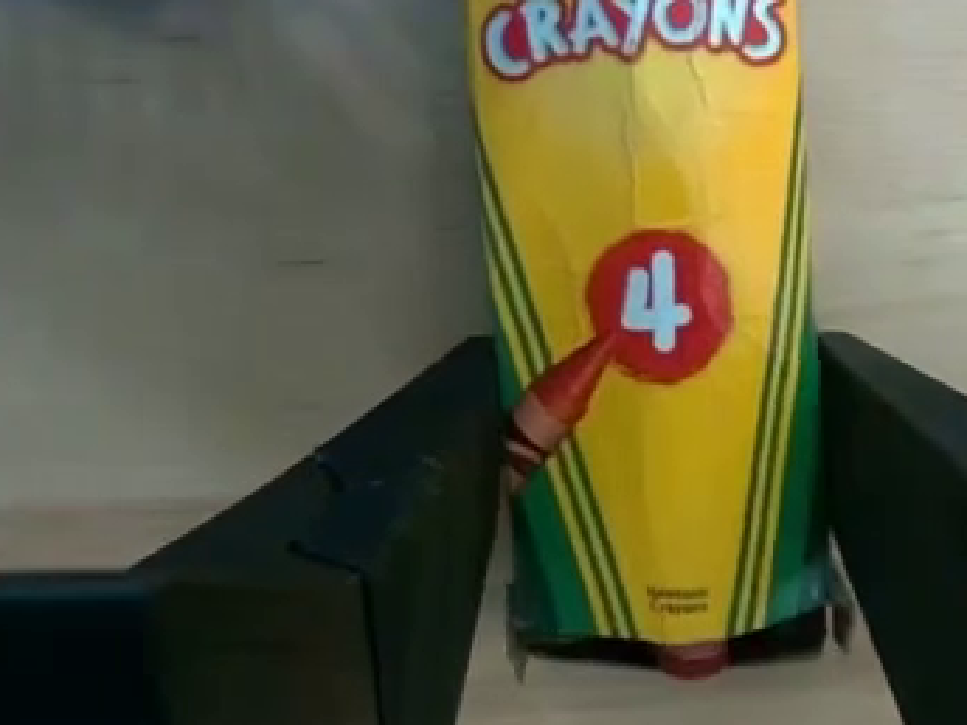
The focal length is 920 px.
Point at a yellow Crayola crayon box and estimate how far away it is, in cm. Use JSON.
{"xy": [653, 212], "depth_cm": 8.8}
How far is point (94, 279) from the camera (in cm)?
10.9
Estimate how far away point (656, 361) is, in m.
0.089
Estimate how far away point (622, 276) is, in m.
0.089
